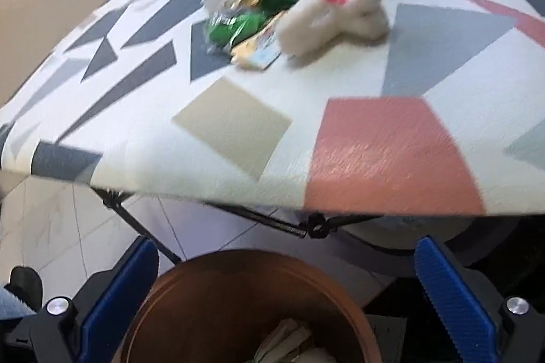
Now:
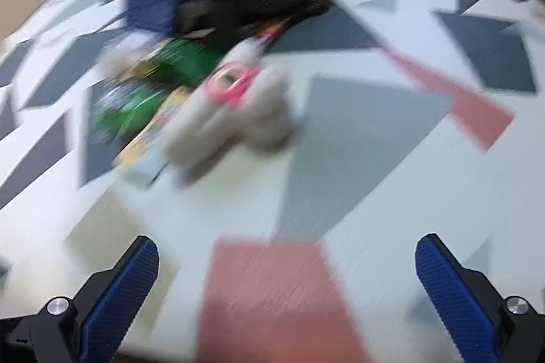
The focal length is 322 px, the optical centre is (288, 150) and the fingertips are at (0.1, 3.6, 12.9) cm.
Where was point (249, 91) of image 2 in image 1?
out of view
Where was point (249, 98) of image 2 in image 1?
out of view
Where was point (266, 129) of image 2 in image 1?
[368, 24]
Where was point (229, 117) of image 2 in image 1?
[337, 11]
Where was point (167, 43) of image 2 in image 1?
out of view
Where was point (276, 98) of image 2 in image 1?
[376, 1]
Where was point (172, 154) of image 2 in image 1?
[287, 38]
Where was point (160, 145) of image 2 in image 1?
[274, 41]
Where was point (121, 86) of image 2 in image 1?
[228, 12]
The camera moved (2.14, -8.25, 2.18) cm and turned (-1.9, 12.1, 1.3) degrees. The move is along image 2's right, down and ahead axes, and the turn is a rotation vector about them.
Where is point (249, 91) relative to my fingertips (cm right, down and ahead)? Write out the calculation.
Match in image 1: out of view, so can't triangulate
Depth by eye ~ 18.0 cm
Right of the camera = (x - centre x) * depth / focal length = (249 - 288) * 18.0 / 322 = -2.2 cm
Down from the camera = (y - centre y) * depth / focal length = (91 - 150) * 18.0 / 322 = -3.3 cm
From the fingertips = (right, down, depth) - fingertips = (-2.2, -3.3, 18.0) - (0.1, 3.6, 12.9) = (-2.3, -6.9, 5.1) cm
Between the fingers? no
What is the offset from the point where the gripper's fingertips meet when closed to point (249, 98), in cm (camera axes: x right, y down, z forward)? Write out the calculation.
Match in image 1: out of view, so can't triangulate
Depth by eye ~ 17.8 cm
Right of the camera = (x - centre x) * depth / focal length = (249 - 288) * 17.8 / 322 = -2.2 cm
Down from the camera = (y - centre y) * depth / focal length = (98 - 150) * 17.8 / 322 = -2.9 cm
From the fingertips = (right, down, depth) - fingertips = (-2.2, -2.9, 17.8) - (0.1, 3.6, 12.9) = (-2.3, -6.5, 4.9) cm
Between the fingers? no
